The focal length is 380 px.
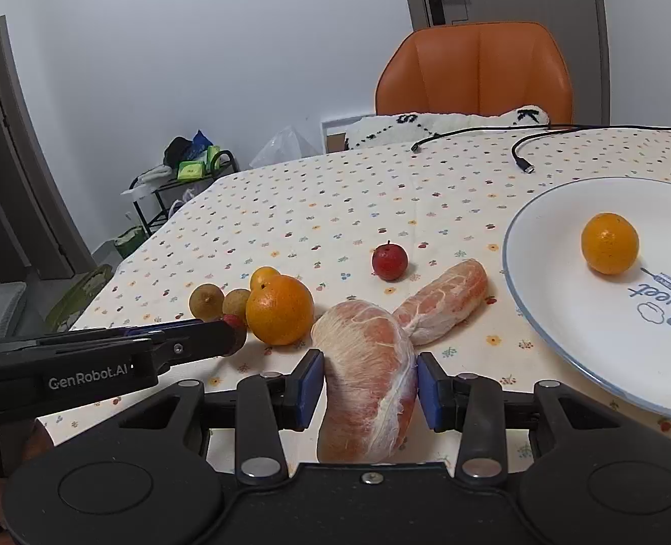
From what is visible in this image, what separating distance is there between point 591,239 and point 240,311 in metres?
0.223

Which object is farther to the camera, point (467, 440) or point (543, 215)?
point (543, 215)

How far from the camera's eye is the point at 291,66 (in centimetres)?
157.2

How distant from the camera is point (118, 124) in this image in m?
1.892

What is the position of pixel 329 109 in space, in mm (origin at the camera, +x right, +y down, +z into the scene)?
(-39, -767, 1667)

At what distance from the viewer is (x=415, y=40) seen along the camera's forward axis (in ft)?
2.664

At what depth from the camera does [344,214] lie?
13.99 inches

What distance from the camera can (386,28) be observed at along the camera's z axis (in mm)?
1384

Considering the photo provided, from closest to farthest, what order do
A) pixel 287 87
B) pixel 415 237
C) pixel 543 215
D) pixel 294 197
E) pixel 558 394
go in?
pixel 558 394, pixel 543 215, pixel 415 237, pixel 294 197, pixel 287 87

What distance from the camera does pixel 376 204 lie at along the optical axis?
0.357 metres

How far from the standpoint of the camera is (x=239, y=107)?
1734 mm

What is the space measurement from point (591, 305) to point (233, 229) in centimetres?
34.1

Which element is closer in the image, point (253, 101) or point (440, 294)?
point (440, 294)

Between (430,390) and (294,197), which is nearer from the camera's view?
(430,390)

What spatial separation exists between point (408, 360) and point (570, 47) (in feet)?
5.846

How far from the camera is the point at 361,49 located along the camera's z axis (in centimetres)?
146.6

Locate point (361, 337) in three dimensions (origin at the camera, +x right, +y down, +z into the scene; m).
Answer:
(0.009, 0.024, 0.139)

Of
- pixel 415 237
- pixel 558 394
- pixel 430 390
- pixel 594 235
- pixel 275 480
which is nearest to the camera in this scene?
pixel 275 480

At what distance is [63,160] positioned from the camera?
211.7 centimetres

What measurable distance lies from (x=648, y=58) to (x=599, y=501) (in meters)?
1.577

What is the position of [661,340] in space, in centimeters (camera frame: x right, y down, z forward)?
(17.0, 3.7, 14.2)

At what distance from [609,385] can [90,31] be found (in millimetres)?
2583

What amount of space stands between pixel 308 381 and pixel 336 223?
24.8 cm
